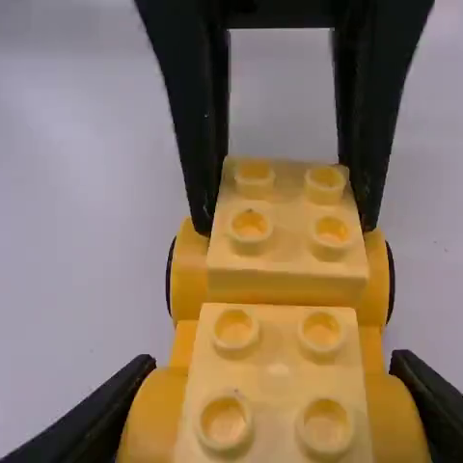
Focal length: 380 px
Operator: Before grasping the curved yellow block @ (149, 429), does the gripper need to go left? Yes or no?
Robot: Yes
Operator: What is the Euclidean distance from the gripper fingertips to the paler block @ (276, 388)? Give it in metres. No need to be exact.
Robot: 0.03
